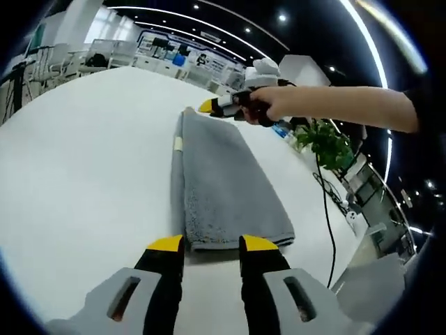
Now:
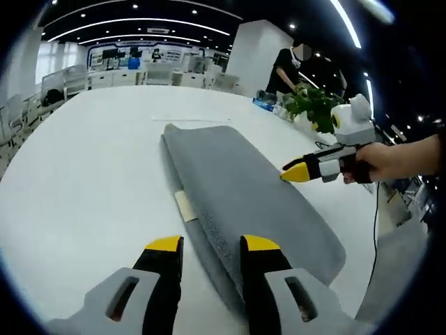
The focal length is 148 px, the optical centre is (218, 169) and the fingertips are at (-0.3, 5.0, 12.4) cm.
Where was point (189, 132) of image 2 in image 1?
[202, 117]
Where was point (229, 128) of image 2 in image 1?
[235, 127]
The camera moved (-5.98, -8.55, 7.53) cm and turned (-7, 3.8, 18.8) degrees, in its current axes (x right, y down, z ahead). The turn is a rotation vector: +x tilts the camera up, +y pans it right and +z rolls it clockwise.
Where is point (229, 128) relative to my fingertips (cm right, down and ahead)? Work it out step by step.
Match in image 1: (235, 127)
Lens distortion: small
Without the rotation = (235, 127) rotated by (7, -3.8, -18.8) degrees = (208, 105)
Disparity in y = 105 − 128 = -23 px
Pixels from centre = 105 − 169 = -64 px
Depth = (focal length × move down − pixels from centre × move ahead) / disparity = (148 × (-8.55) − (-64) × 7.53) / (-23) = (-1265.4 − (-481.92)) / (-23) = -783.48 / (-23) = 34.1 cm
Right of the camera ≈ 2.6 cm
Down from the camera ≈ -9.8 cm
From the fingertips = (right, down, depth) − fingertips = (2.6, -9.8, 34.1) − (-0.3, 5.0, 12.4) = (2.9, -14.8, 21.7) cm
Between the fingers? no
